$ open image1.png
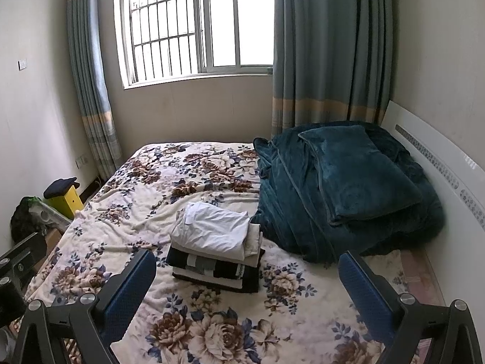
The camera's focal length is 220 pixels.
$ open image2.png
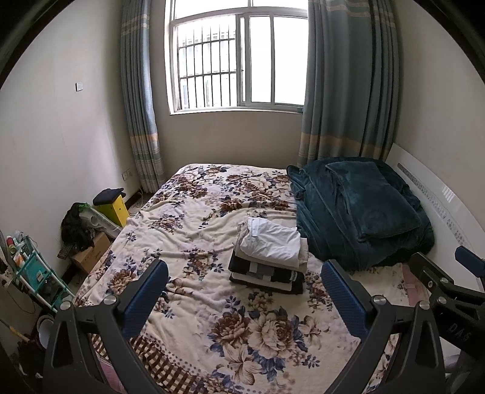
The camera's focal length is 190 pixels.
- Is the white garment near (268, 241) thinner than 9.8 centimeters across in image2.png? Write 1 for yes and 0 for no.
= 0
